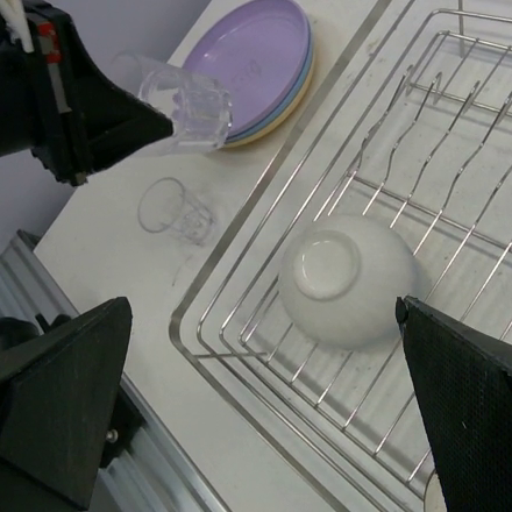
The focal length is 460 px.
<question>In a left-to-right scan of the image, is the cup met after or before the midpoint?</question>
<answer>Before.</answer>
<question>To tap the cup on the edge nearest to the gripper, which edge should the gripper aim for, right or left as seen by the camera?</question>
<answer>Right.</answer>
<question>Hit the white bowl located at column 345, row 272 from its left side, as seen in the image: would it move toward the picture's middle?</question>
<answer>No.</answer>
